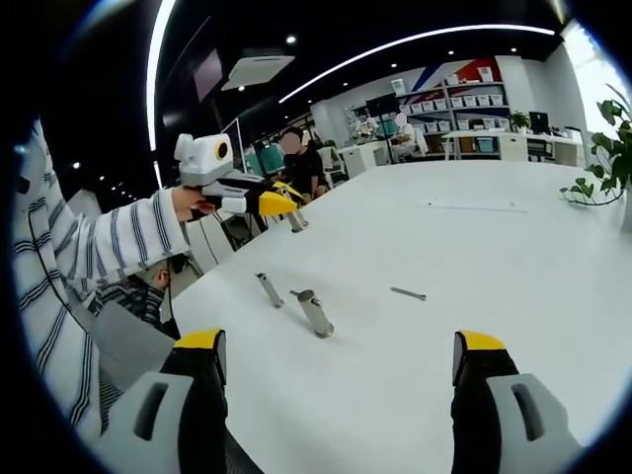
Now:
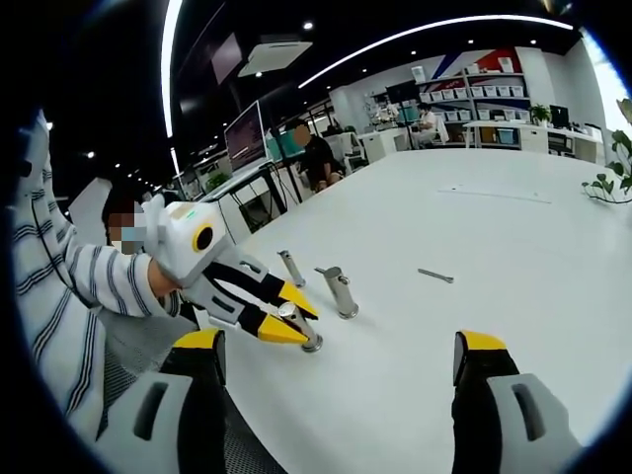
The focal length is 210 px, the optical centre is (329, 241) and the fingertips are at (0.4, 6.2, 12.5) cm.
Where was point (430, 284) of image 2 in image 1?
[403, 302]
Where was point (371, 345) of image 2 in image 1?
[347, 362]
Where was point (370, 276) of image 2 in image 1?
[345, 296]
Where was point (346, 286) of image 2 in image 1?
[319, 308]
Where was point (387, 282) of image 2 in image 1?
[361, 301]
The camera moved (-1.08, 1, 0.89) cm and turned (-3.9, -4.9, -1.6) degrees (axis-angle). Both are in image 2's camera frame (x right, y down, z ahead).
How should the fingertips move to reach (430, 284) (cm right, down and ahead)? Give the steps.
Match in image 1: (403, 302)
Lens distortion: small
Corrected for the turn = (403, 302) rotated by (3.9, 4.9, 1.6) degrees = (421, 291)
Shift in x = 421 - 430 = -9 px, too small to triangulate
Depth ~ 23.6 cm
Right of the camera ~ 12.5 cm
Down from the camera ~ 5.3 cm
From the fingertips = (right, down, depth) - fingertips = (12.5, 5.3, 23.6) - (0.4, 6.2, 12.5) = (12.1, -0.9, 11.1) cm
Between the fingers? no
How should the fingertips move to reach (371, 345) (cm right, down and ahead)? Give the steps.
Match in image 1: (347, 362)
Lens distortion: too large to triangulate
Depth ~ 19.4 cm
Right of the camera ~ 4.3 cm
Down from the camera ~ 10.6 cm
From the fingertips = (right, down, depth) - fingertips = (4.3, 10.6, 19.4) - (0.4, 6.2, 12.5) = (3.9, 4.4, 6.9) cm
Between the fingers? no
